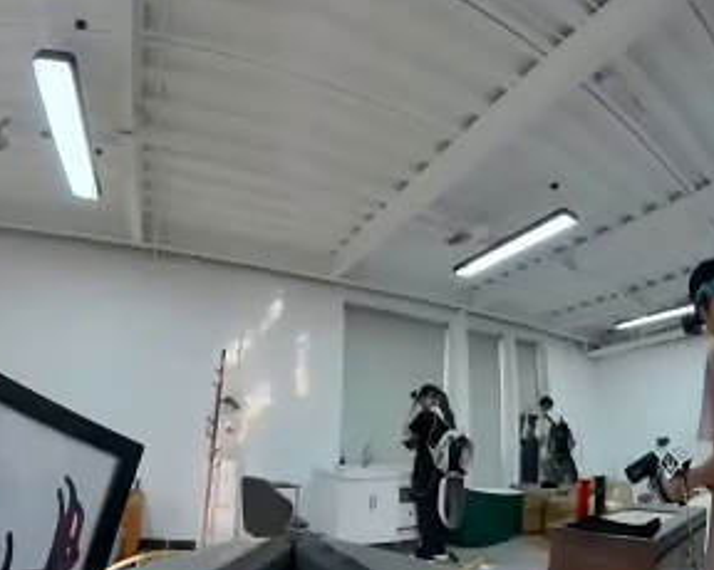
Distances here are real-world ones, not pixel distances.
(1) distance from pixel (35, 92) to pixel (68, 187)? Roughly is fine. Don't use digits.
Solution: one hundred three centimetres
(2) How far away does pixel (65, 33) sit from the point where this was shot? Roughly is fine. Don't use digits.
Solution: one hundred forty-one centimetres
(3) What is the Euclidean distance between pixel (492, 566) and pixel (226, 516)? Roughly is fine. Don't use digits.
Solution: two hundred thirty-one centimetres
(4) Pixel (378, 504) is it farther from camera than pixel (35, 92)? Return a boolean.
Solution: true
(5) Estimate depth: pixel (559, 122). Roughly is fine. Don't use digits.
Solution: two hundred nineteen centimetres
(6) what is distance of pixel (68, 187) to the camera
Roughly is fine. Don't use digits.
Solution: two hundred fifty-two centimetres
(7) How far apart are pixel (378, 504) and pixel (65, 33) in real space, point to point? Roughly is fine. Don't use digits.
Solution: three hundred ninety-six centimetres
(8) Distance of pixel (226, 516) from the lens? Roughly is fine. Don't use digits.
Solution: two hundred fifty-one centimetres
